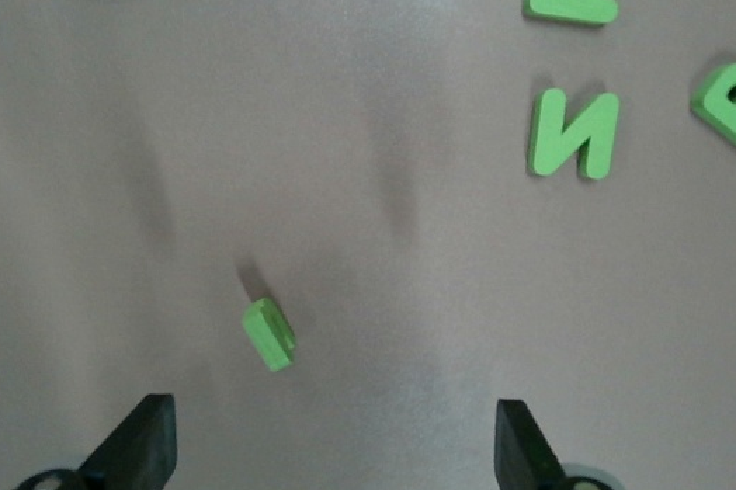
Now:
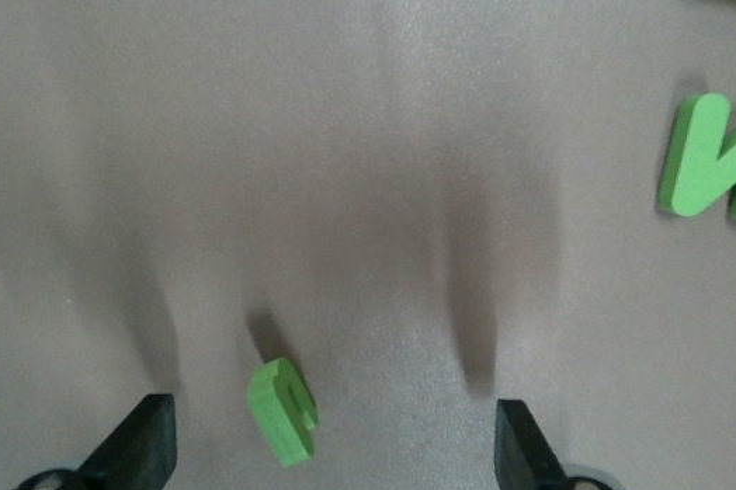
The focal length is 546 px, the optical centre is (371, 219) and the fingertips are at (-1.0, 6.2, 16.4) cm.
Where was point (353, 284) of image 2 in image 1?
[314, 241]
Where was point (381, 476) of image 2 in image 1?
[346, 384]
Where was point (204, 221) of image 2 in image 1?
[200, 200]
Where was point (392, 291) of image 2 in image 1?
[344, 244]
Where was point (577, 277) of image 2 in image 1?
[477, 225]
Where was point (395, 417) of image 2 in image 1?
[353, 338]
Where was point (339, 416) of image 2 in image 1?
[311, 340]
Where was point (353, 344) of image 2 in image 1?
[317, 285]
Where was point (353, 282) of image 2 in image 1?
[314, 240]
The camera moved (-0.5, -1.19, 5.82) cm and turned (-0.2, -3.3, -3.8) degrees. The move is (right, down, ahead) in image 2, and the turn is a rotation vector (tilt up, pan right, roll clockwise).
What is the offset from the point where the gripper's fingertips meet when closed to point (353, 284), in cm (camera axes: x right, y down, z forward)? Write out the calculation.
In image 1: (314, 241)
Lens distortion: small
Corrected for the turn = (314, 241) rotated by (0.2, 3.3, 3.8) degrees = (344, 236)
Disparity in y = 236 - 284 = -48 px
Pixels from centre = 236 - 219 = 17 px
Depth = (focal length · move down - pixels from centre · move ahead) / disparity = (546 · (-1.19) - 17 · 5.82) / (-48) = (-649.74 - 98.94) / (-48) = -748.68 / (-48) = 15.6 cm
Right of the camera = (x - centre x) · depth / focal length = (353 - 371) · 15.6 / 546 = -0.5 cm
Down from the camera = (y - centre y) · depth / focal length = (284 - 219) · 15.6 / 546 = 1.9 cm
Offset = (right, down, depth) - fingertips = (-0.5, 1.9, 15.6) - (-1.0, 6.2, 16.4) = (0.5, -4.3, -0.8) cm
Between the fingers? no
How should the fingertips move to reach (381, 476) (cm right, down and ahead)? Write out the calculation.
In image 1: (346, 384)
Lens distortion: small
Corrected for the turn = (346, 384) rotated by (0.2, 3.3, 3.8) degrees = (367, 381)
Disparity in y = 381 - 476 = -95 px
Pixels from centre = 381 - 219 = 162 px
Depth = (focal length · move down - pixels from centre · move ahead) / disparity = (546 · (-1.19) - 162 · 5.82) / (-95) = (-649.74 - 942.84) / (-95) = -1592.58 / (-95) = 16.8 cm
Right of the camera = (x - centre x) · depth / focal length = (381 - 371) · 16.8 / 546 = 0.3 cm
Down from the camera = (y - centre y) · depth / focal length = (476 - 219) · 16.8 / 546 = 7.9 cm
Offset = (right, down, depth) - fingertips = (0.3, 7.9, 16.8) - (-1.0, 6.2, 16.4) = (1.3, 1.7, 0.4) cm
Between the fingers? maybe
